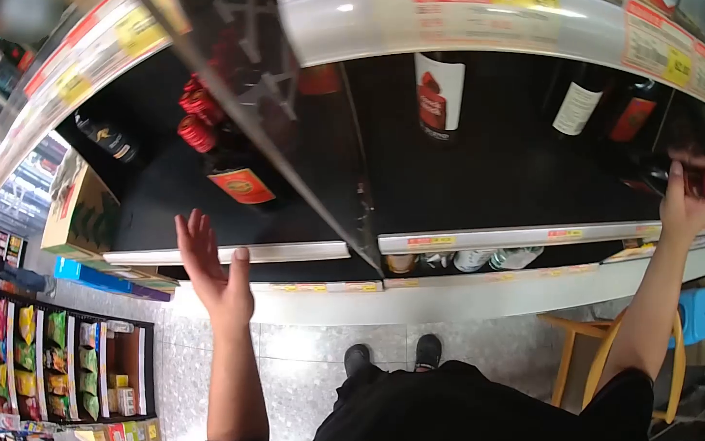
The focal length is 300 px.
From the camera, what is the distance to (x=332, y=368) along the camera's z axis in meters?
1.350

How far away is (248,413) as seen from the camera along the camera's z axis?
12.12 inches

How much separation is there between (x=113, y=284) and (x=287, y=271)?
1.956 feet

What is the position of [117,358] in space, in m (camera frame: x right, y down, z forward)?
(-1.628, 0.937, 1.397)

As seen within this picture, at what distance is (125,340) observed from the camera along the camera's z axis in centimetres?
144.4

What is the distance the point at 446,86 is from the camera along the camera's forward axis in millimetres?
295

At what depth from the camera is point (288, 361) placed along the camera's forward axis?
139.4cm

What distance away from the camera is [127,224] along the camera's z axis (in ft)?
1.646

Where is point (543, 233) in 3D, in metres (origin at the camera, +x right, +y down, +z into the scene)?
(0.266, 0.014, 0.350)

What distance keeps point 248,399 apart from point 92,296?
106.04 inches

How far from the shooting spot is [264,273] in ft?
2.159

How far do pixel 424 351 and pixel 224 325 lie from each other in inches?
46.74

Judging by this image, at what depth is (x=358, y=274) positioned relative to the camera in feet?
2.106

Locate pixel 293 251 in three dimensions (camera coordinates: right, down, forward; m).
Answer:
(-0.083, 0.044, 0.411)

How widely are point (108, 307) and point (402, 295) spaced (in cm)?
234.7

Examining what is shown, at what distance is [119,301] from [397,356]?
204.0 cm

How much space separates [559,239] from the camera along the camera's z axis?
1.138 ft

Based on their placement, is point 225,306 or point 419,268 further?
point 419,268

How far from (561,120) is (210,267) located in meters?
0.525

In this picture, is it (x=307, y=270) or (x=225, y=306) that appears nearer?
(x=225, y=306)
